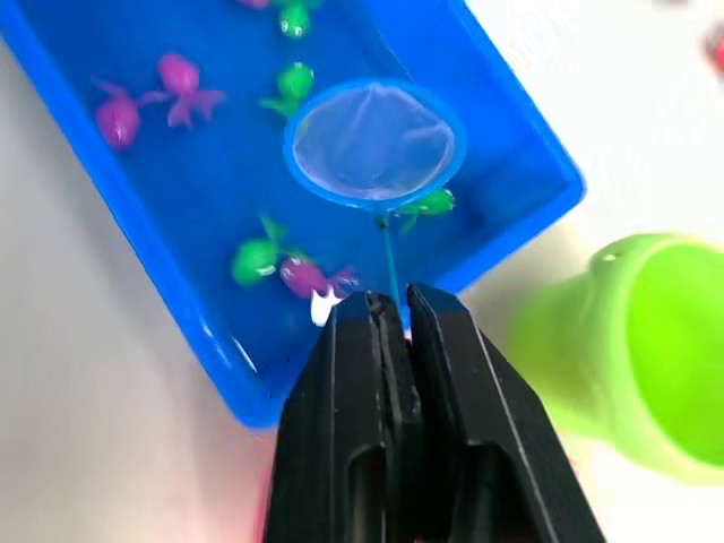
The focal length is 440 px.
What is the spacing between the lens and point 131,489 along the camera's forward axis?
0.191 meters

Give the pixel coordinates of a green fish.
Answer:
[429,204]

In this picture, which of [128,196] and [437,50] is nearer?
[128,196]

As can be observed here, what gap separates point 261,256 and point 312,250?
0.027 m

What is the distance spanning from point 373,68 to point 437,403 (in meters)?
0.252

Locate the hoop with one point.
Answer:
(373, 140)

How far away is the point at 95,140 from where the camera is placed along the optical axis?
0.526ft

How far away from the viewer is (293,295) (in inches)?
8.56

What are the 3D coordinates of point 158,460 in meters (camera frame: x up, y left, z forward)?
(-0.086, 0.091, 0.195)

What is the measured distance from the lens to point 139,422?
0.196 meters

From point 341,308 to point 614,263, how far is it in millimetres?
162

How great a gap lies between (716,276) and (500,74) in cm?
14.4

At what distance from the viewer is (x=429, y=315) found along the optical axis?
0.074 metres

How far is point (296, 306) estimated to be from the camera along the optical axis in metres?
0.217

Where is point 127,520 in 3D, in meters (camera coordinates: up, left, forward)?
(-0.109, 0.102, 0.188)

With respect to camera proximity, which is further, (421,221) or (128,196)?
(421,221)

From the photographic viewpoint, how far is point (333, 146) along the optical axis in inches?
7.14

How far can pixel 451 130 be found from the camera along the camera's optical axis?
183 mm
